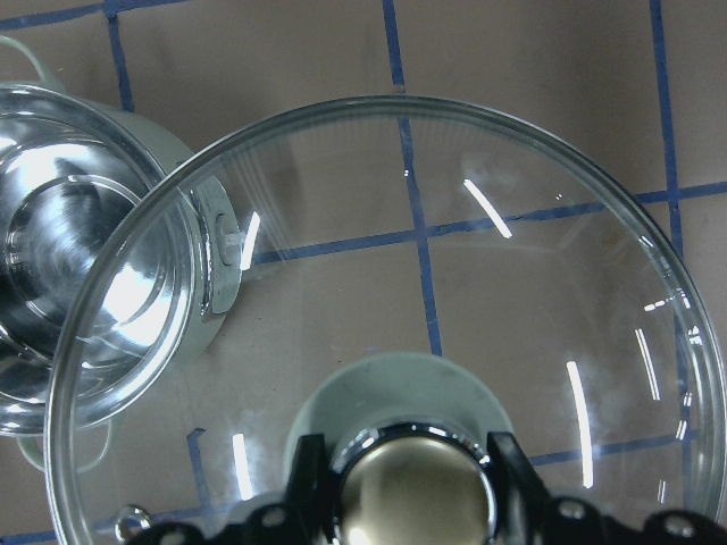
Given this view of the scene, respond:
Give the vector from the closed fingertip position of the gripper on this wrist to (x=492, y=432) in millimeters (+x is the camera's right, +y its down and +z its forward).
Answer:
(26, -10, 0)

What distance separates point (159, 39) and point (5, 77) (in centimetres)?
14.2

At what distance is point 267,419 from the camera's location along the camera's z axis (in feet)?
1.627

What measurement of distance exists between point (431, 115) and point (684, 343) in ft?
0.440

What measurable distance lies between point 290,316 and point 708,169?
1.338ft

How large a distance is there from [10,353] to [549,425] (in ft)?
1.510

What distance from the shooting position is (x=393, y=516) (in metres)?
0.134

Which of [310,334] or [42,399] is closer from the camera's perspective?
[42,399]

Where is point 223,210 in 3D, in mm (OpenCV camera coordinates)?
(-113, -45, 402)

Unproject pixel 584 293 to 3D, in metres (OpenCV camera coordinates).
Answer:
(0.185, 0.021, 0.455)

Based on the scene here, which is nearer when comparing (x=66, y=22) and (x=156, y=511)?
(x=66, y=22)

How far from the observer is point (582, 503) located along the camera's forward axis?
0.365 ft

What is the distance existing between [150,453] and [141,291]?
0.741 ft

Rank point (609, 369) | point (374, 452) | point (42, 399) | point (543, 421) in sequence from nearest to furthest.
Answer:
point (374, 452) < point (42, 399) < point (609, 369) < point (543, 421)

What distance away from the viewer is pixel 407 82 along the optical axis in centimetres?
46.7

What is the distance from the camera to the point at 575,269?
1.497ft

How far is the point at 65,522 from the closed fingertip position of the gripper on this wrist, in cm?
12.5

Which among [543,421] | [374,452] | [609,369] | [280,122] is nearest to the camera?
[374,452]

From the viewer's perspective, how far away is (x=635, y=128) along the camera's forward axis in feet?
1.557

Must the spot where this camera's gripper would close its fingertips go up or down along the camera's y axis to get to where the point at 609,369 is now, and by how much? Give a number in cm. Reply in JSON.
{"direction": "down", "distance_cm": 2.6}

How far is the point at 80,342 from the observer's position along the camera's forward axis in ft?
0.628

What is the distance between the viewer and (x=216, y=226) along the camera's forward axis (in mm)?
385

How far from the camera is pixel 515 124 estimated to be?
0.200m

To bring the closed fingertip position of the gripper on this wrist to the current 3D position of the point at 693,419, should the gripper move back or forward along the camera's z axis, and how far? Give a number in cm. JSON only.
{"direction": "forward", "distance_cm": 4.8}

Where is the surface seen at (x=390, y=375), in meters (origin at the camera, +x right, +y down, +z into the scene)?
(0.006, 0.034, 0.169)

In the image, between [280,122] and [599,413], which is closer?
[280,122]

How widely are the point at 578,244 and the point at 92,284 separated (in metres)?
0.385
